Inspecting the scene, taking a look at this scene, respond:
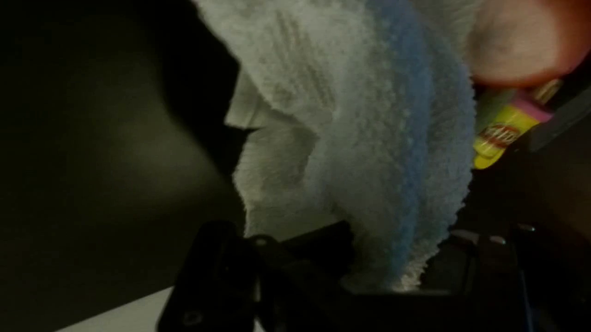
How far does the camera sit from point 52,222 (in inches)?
7.73

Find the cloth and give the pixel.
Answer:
(323, 138)

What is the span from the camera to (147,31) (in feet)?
0.485

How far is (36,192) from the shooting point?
0.589ft

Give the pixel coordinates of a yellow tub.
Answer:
[500,131]

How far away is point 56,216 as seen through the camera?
0.194 metres
